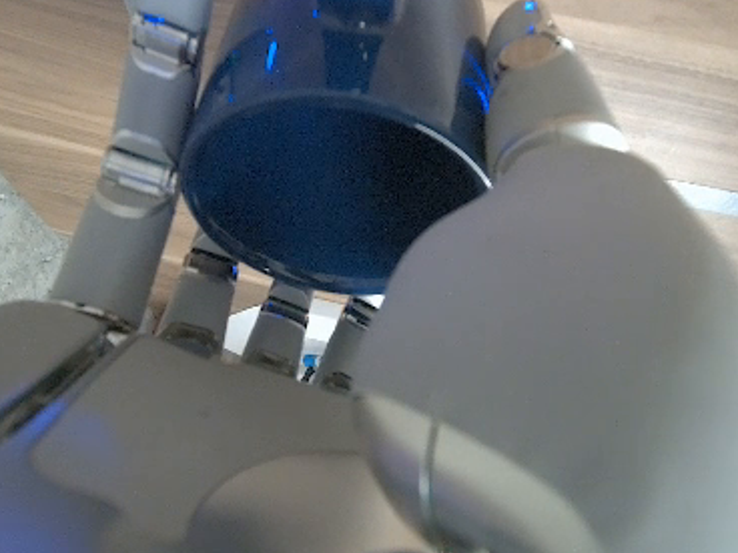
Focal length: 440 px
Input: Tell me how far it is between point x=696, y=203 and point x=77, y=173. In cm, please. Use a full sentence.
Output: The direct distance between point x=696, y=203 and point x=77, y=173 works out to 48.4 cm.
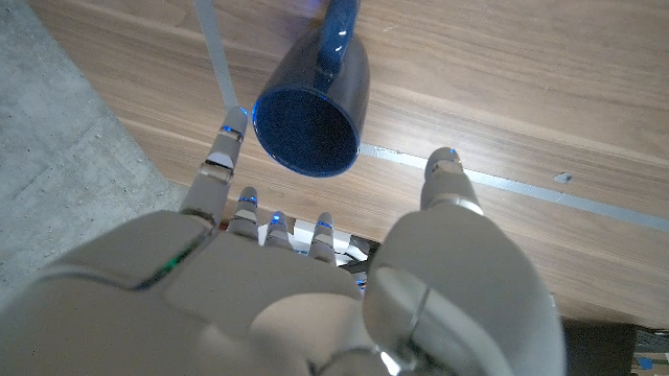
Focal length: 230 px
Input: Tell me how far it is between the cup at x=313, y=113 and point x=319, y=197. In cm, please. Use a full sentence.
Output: The direct distance between the cup at x=313, y=113 and point x=319, y=197 works out to 21.0 cm.
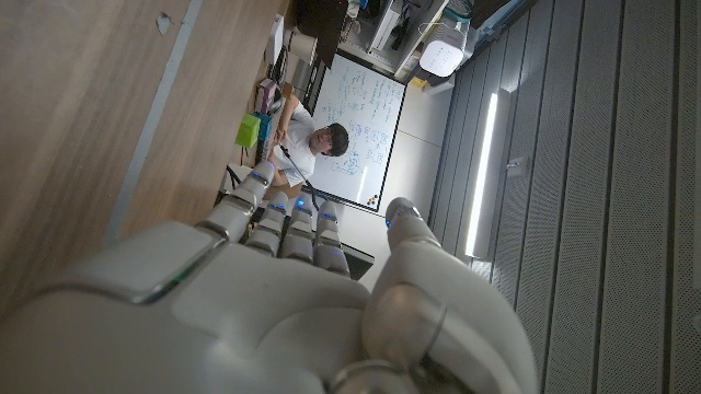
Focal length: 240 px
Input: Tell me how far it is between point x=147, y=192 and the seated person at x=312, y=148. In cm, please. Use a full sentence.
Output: The direct distance between point x=147, y=192 and the seated person at x=312, y=148 works out to 160.0 cm.
